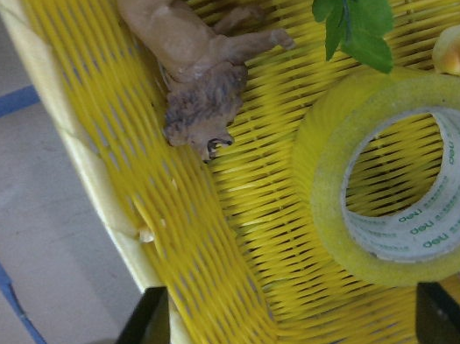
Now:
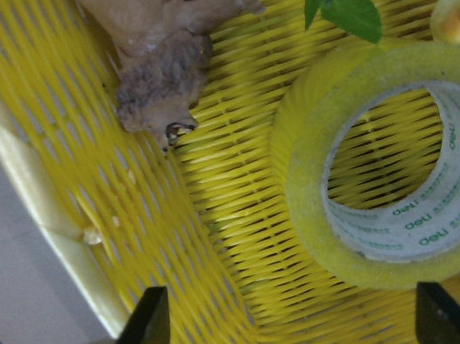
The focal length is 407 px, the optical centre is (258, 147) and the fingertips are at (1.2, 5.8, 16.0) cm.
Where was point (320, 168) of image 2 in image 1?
[340, 179]
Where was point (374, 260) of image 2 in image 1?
[385, 260]
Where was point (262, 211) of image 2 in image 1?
[283, 217]
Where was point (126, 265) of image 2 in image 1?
[171, 262]
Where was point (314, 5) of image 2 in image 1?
[334, 41]
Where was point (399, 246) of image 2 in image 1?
[406, 248]
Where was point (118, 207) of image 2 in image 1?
[165, 210]
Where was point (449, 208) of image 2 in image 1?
[448, 216]
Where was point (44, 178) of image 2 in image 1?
[109, 184]
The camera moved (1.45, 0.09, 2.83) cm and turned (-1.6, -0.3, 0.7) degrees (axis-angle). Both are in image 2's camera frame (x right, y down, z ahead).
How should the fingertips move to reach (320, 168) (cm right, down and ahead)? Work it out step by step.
Match in image 1: (340, 179)
Lens distortion: small
Corrected for the turn = (340, 179) rotated by (1.6, 0.3, -0.7) degrees = (342, 167)
Disparity in x = 342 − 320 = 22 px
Pixels from centre = 342 − 258 = 84 px
Depth = (focal length × move right − pixels from centre × move ahead) / disparity = (407 × 1.45 − 84 × 2.83) / 22 = (590.15 − 237.72) / 22 = 352.43 / 22 = 16.0 cm
Right of the camera = (x − centre x) × depth / focal length = (320 − 258) × 16.0 / 407 = 2.4 cm
Down from the camera = (y − centre y) × depth / focal length = (168 − 147) × 16.0 / 407 = 0.8 cm
Offset = (right, down, depth) − fingertips = (2.4, 0.8, 16.0) − (1.2, 5.8, 16.0) = (1.2, -5.0, 0.0) cm
Would closing now pinch that exact spot? no
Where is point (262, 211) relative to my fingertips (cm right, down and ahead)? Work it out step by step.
Match in image 1: (283, 217)
Lens distortion: small
Corrected for the turn = (283, 217) rotated by (1.6, 0.3, -0.7) degrees = (286, 205)
Disparity in x = 286 − 262 = 24 px
Pixels from centre = 286 − 258 = 28 px
Depth = (focal length × move right − pixels from centre × move ahead) / disparity = (407 × 1.45 − 28 × 2.83) / 24 = (590.15 − 79.24) / 24 = 510.91 / 24 = 21.3 cm
Right of the camera = (x − centre x) × depth / focal length = (262 − 258) × 21.3 / 407 = 0.2 cm
Down from the camera = (y − centre y) × depth / focal length = (211 − 147) × 21.3 / 407 = 3.3 cm
Offset = (right, down, depth) − fingertips = (0.2, 3.3, 21.3) − (1.2, 5.8, 16.0) = (-1.0, -2.5, 5.3) cm
Would closing now pinch that exact spot? no
